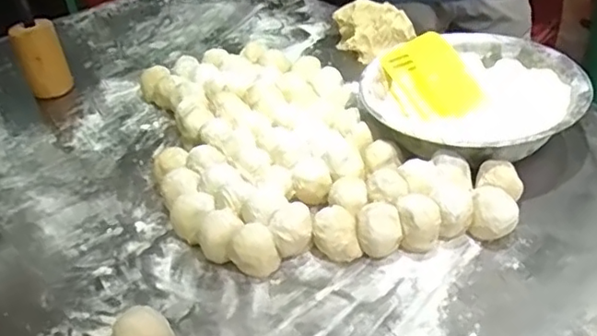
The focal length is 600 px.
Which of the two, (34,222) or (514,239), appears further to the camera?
(34,222)

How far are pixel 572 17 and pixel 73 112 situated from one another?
2.303 metres

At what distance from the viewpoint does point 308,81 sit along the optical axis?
0.911 meters

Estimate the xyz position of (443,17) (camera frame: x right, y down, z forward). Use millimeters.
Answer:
(298, -309, 1240)

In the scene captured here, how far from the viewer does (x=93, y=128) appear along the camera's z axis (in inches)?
36.67

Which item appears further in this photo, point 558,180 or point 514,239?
point 558,180

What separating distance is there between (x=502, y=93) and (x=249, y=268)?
17.27 inches

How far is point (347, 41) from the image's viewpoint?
1.016 meters

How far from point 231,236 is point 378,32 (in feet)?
1.668

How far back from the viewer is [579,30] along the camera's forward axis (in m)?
2.550

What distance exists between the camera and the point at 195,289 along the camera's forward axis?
0.644m

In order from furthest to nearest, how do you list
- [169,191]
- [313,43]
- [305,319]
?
[313,43] → [169,191] → [305,319]

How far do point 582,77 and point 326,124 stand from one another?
32.9cm

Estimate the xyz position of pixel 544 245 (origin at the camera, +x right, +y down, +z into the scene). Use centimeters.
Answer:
(25.9, 8.1, 63.7)

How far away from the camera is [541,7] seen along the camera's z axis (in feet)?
7.396

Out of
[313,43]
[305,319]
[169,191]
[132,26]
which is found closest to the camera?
[305,319]

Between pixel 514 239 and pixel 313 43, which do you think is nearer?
pixel 514 239

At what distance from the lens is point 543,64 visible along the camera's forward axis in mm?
820

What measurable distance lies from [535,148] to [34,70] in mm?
793

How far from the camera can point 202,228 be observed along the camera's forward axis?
667 mm

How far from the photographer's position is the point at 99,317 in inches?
24.57

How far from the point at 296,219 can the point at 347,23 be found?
52.0cm

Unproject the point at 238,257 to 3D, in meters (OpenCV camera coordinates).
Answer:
(-0.062, 0.092, 0.623)
